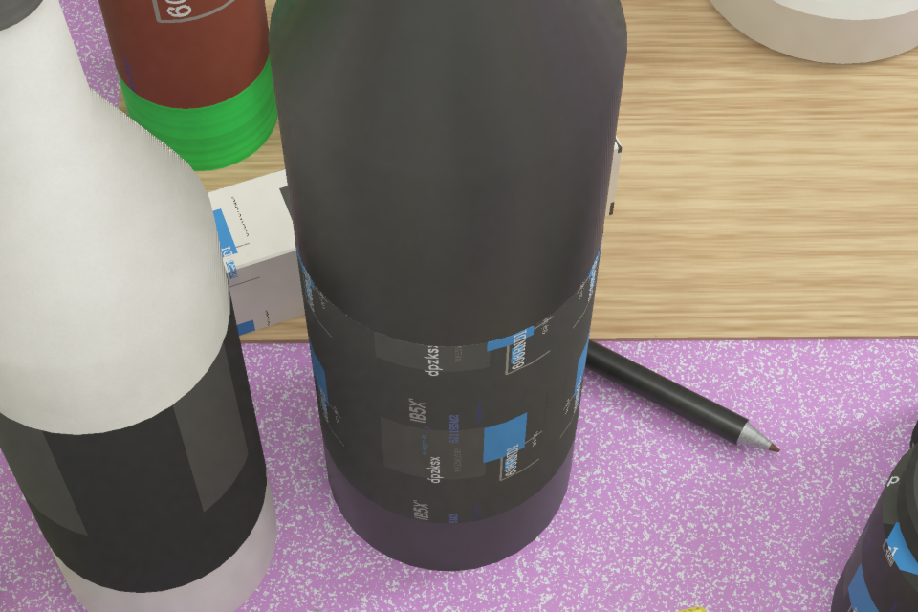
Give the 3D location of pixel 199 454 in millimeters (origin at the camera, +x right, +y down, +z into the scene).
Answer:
(-74, 42, 493)

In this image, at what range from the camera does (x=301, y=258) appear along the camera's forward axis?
1.568 ft

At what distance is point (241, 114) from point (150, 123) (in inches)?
1.39

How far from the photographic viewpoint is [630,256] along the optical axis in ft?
2.175

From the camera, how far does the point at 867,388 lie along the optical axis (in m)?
0.636

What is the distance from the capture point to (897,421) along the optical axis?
2.064 ft

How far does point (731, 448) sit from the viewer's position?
623 millimetres

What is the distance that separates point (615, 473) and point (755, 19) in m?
0.208

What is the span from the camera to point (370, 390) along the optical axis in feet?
1.639

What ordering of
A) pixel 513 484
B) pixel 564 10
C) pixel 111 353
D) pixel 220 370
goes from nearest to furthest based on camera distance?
pixel 564 10 → pixel 111 353 → pixel 220 370 → pixel 513 484

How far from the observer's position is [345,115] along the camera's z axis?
39.9 cm

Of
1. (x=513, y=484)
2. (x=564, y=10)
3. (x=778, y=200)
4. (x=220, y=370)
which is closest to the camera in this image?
(x=564, y=10)

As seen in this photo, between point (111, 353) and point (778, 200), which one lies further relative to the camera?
point (778, 200)

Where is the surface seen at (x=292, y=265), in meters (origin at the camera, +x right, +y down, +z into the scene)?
(-0.060, -0.015, 0.617)

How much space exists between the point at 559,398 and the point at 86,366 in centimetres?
15.6

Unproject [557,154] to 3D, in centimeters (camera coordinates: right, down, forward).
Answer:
(2.3, -3.6, 40.6)

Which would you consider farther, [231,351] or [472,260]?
[231,351]

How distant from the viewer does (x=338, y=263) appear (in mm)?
450

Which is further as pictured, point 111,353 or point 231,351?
point 231,351

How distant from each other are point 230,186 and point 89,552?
15.6 cm

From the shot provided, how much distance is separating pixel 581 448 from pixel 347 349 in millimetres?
160

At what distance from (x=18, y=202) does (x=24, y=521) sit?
23.7 centimetres

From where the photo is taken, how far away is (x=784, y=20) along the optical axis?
0.695 m
